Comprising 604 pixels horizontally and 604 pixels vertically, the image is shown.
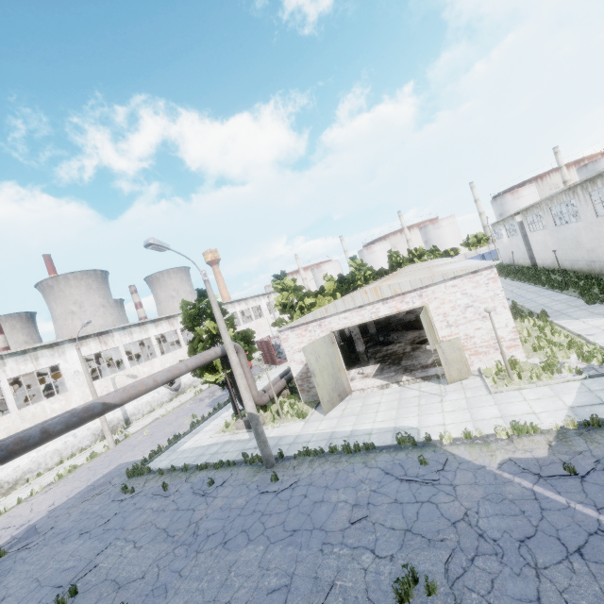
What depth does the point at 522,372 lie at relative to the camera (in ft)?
45.2

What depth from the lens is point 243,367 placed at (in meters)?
18.6

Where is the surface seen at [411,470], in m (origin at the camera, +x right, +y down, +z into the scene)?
(3.55, 5.49, 9.84)

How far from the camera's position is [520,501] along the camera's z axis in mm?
7426

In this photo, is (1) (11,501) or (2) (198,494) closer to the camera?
(2) (198,494)

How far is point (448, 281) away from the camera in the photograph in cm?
1556

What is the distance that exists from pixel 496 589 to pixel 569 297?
79.0 ft

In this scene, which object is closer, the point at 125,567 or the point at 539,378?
the point at 125,567

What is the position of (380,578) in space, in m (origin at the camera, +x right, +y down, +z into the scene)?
(1.76, 6.16, 6.73)

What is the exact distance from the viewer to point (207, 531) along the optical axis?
10.3 meters

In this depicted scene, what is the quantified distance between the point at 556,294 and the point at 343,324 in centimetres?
1947

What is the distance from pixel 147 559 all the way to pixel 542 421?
13836mm

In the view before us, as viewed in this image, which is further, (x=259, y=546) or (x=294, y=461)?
(x=294, y=461)

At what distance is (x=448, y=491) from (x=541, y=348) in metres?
10.9

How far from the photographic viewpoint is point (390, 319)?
3850cm

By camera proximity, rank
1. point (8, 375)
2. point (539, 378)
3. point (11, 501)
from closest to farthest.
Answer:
point (539, 378)
point (11, 501)
point (8, 375)

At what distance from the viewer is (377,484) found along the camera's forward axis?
9.73 meters

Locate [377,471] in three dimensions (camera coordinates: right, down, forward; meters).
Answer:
(2.58, 5.83, 10.40)

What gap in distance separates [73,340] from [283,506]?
1095 inches

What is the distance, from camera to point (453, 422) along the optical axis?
11.7 metres

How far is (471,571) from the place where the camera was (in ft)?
20.5

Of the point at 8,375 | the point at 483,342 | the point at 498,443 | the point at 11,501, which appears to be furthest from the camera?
the point at 8,375

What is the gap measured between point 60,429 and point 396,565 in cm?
1026
